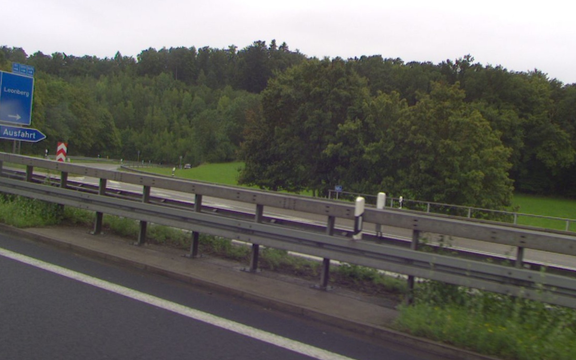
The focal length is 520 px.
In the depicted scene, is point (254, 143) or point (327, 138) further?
point (254, 143)

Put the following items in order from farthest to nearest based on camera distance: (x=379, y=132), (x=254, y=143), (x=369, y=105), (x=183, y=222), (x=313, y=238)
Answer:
(x=254, y=143) → (x=369, y=105) → (x=379, y=132) → (x=183, y=222) → (x=313, y=238)

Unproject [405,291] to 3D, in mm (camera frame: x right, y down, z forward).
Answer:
(1684, 1525, 7330)

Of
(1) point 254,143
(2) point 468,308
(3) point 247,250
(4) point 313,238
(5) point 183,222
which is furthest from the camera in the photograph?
(1) point 254,143

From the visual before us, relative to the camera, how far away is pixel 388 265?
21.7 feet

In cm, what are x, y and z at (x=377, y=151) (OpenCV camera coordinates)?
(511, -158, 2938)

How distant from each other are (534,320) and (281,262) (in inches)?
165

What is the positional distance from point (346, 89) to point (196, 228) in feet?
89.4

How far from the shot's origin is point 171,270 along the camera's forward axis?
797 centimetres

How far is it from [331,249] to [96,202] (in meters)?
5.19

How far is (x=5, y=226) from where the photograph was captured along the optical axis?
1075 cm

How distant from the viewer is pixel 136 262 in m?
8.46

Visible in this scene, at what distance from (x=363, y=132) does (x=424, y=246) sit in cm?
2388

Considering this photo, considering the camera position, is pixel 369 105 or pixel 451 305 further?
pixel 369 105

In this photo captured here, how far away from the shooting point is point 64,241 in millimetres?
9581

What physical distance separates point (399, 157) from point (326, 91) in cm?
628

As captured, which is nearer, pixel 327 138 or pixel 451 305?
pixel 451 305

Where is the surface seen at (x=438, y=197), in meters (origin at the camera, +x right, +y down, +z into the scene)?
(7.85, 0.87, 26.76)

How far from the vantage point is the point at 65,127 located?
266ft

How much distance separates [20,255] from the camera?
8.15m

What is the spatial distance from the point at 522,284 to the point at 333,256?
8.01ft

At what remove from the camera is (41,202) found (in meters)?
11.4

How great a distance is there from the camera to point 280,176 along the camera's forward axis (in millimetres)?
36288
